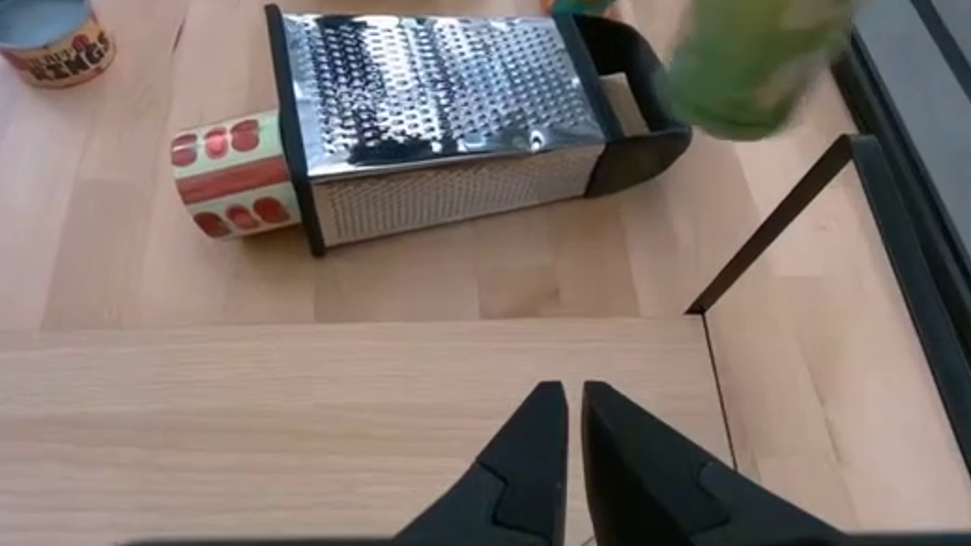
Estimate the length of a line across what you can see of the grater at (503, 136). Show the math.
Physical span ≈ 27.6 cm
Edge pixels: (199, 127), (687, 143)
Span in the image = sqrt((687 - 199)^2 + (143 - 127)^2) = 488 px
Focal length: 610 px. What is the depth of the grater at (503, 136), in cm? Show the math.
Depth = focal length * physical span / span in the image = 610 * 27.6 / 488 = 34.5 cm
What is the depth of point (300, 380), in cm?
27.9
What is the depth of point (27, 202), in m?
0.352
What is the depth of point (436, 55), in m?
0.347
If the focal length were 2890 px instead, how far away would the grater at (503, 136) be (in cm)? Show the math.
Depth = focal length * physical span / span in the image = 2890 * 27.6 / 488 = 163.5 cm
